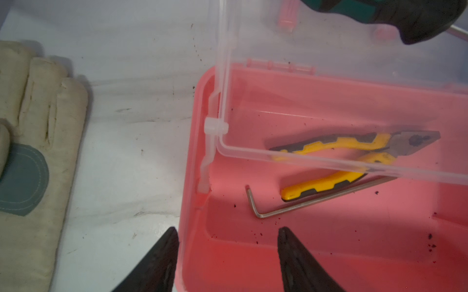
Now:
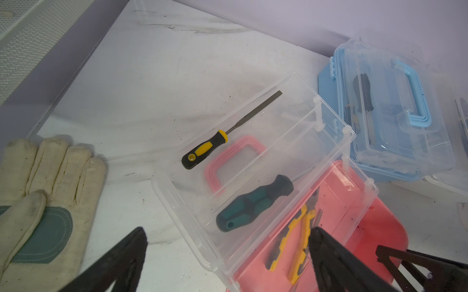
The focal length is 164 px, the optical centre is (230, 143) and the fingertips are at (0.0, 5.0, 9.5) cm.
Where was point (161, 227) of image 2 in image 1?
[167, 192]
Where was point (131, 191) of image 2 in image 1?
[125, 135]
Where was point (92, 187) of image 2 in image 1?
[67, 124]
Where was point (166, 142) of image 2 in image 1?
[177, 64]
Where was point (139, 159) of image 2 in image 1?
[137, 89]
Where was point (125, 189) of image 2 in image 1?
[117, 131]
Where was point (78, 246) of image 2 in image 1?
[57, 201]
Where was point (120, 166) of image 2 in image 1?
[109, 96]
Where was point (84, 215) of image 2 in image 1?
[61, 161]
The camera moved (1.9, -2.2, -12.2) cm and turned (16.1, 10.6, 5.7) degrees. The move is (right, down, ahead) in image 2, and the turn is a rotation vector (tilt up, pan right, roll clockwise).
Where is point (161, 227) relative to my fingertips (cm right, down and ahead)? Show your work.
In image 1: (167, 192)
Lens distortion: small, but non-square pixels can throw off triangulation
Depth ≈ 26.4 cm
Right of the camera ≈ -11.1 cm
Down from the camera ≈ 12.6 cm
From the fingertips = (right, down, depth) − fingertips = (-11.1, 12.6, 26.4) − (0.0, 5.0, 9.5) = (-11.1, 7.6, 16.9) cm
Would the fingertips close on that exact spot? no
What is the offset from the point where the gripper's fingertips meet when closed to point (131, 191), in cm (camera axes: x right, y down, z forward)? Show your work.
In image 1: (125, 135)
Lens distortion: small
With the camera's turn undone = (125, 135) rotated by (-16.1, -10.6, -5.7) degrees = (72, 199)
Shift in x = 72 − 131 = -59 px
Pixels from centre = 72 − 230 = -158 px
Depth = (focal length × move right − pixels from centre × move ahead) / shift = (164 × 1.9 − (-158) × (-12.2)) / (-59) = (311.6 − 1927.6) / (-59) = -1616 / (-59) = 27.4 cm
Right of the camera ≈ -16.6 cm
Down from the camera ≈ 7.5 cm
From the fingertips = (right, down, depth) − fingertips = (-16.6, 7.5, 27.4) − (0.0, 5.0, 9.5) = (-16.6, 2.5, 17.9) cm
Would the fingertips close on that exact spot? no
